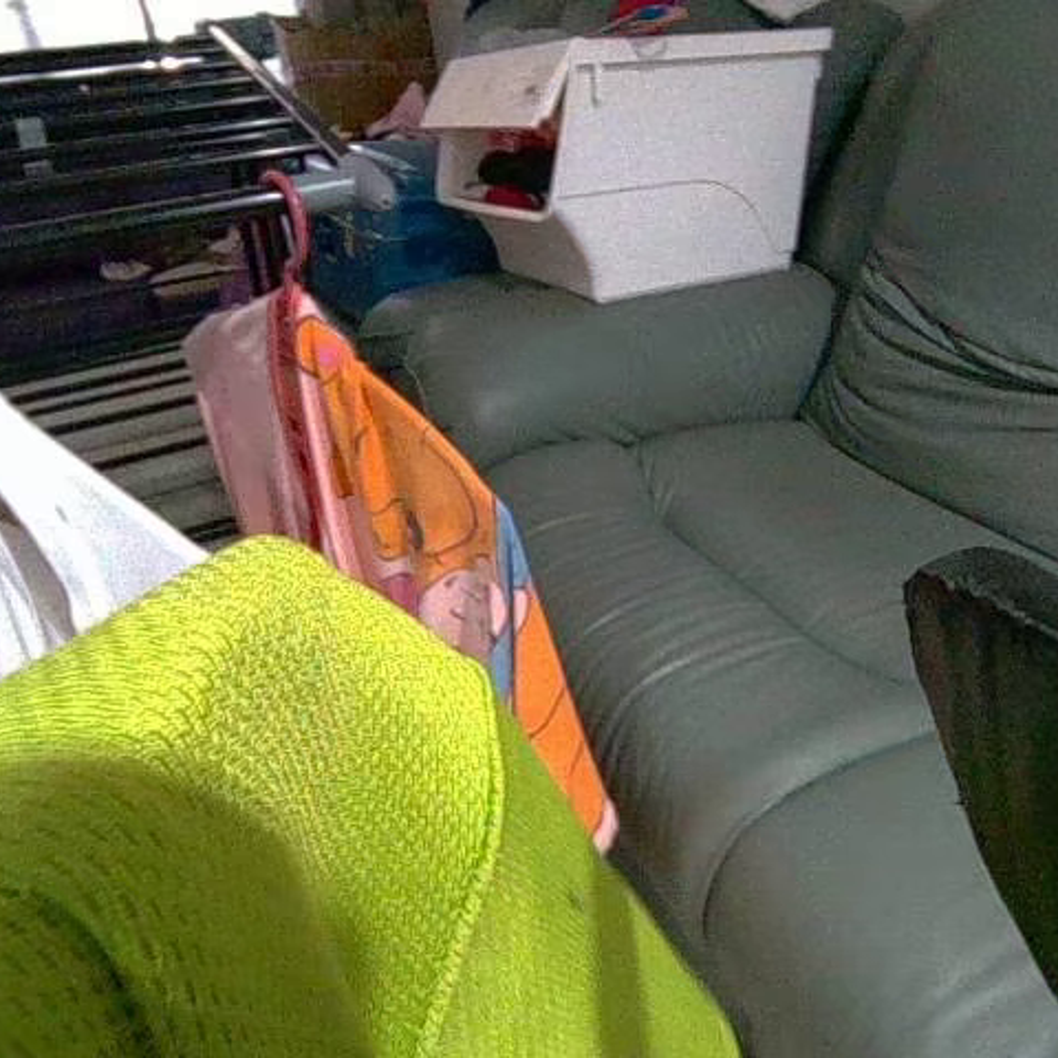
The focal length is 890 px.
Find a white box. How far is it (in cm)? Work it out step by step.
Position in the image: (633, 230)
Edges: (439, 175), (805, 161)
Span in the image = √((805 - 439)² + (175 - 161)²) = 366 px
True span ≈ 49.4 cm
Distance from the camera = focal length · true span / span in the image = 890 · 49.4 / 366 = 120.1 cm
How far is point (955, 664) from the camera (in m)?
0.090
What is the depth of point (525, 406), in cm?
103.9
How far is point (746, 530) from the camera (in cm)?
93.1
